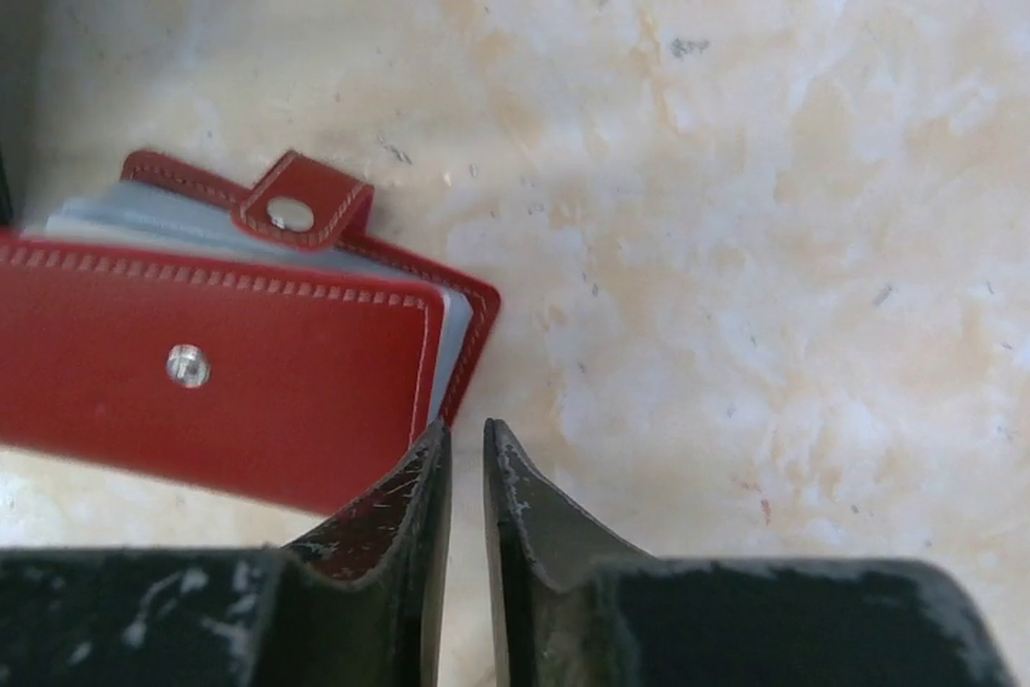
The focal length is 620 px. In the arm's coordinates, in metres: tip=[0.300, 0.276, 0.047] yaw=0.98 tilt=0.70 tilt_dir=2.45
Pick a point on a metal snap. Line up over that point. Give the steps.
Metal snap: at (292, 215)
Where the gripper would land: (460, 403)
Error right in the picture ~ -0.038 m
Error up in the picture ~ 0.051 m
Picture right, in the arm's axes = (cos(yaw), sin(yaw)) = (cos(0.98), sin(0.98)) = (0.557, 0.830)
Picture up, in the arm's axes = (-sin(yaw), cos(yaw)) = (-0.830, 0.557)
Move = error right * picture right + error up * picture up = -0.038 * (0.557, 0.830) + 0.051 * (-0.830, 0.557) = (-0.063, -0.003) m
Goal = tip + move = (0.300, 0.276) + (-0.063, -0.003) = (0.237, 0.273) m
Length of the move = sqrt((-0.063)**2 + (-0.003)**2) = 0.063 m
Lined up before moving (within 0.02 m)? 0.063 >= 0.02, so no
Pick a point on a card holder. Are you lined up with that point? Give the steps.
Card holder: at (223, 372)
Where the gripper would land: (460, 403)
Error right in the picture ~ -0.054 m
Error up in the picture ~ 0.017 m
Picture right, in the arm's axes = (cos(yaw), sin(yaw)) = (cos(0.98), sin(0.98)) = (0.557, 0.830)
Picture up, in the arm's axes = (-sin(yaw), cos(yaw)) = (-0.830, 0.557)
Move = error right * picture right + error up * picture up = -0.054 * (0.557, 0.830) + 0.017 * (-0.830, 0.557) = (-0.044, -0.035) m
Goal = tip + move = (0.300, 0.276) + (-0.044, -0.035) = (0.256, 0.241) m
Length of the move = sqrt((-0.044)**2 + (-0.035)**2) = 0.056 m
Lined up (within 0.02 m)? 0.056 >= 0.02, so no
